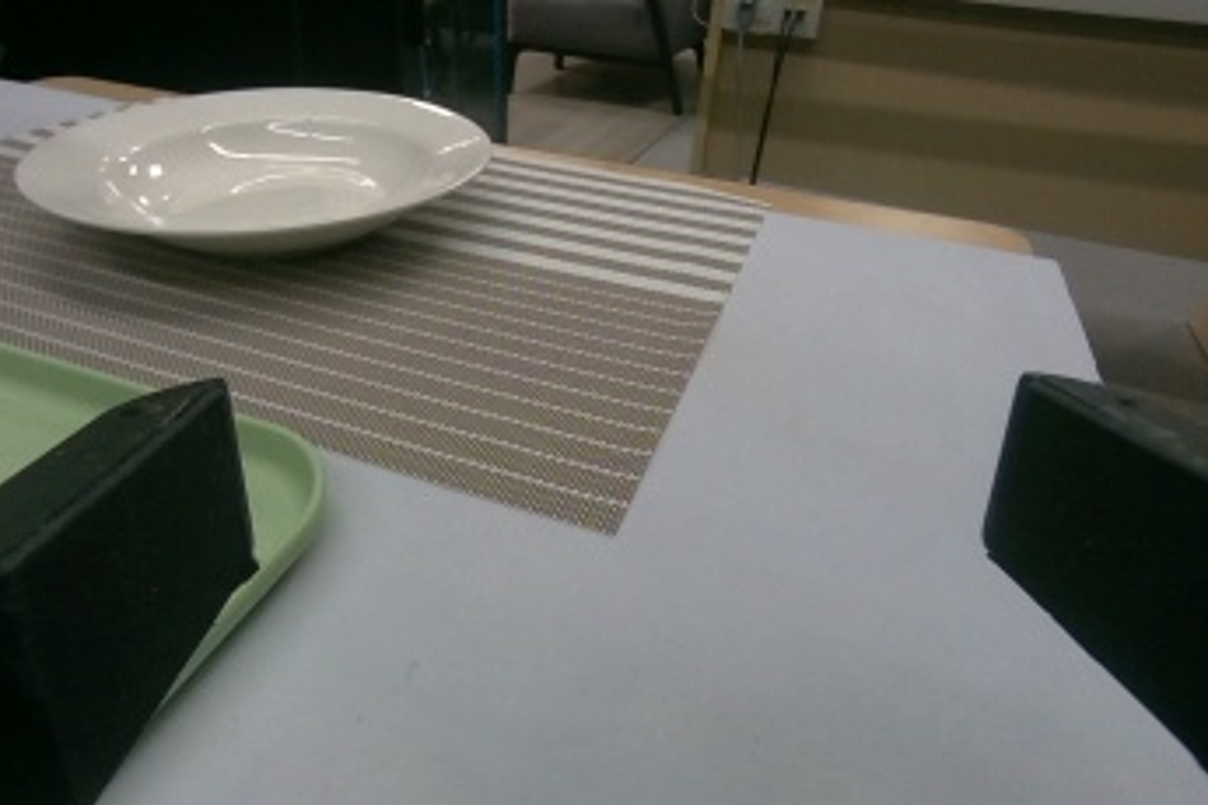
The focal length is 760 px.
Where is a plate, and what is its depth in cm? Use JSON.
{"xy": [278, 169], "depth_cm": 41.9}
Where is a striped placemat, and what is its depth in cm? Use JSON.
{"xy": [474, 348], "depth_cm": 29.3}
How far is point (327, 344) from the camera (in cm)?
29.1
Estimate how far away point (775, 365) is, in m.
0.29
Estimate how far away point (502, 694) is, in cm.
17.3
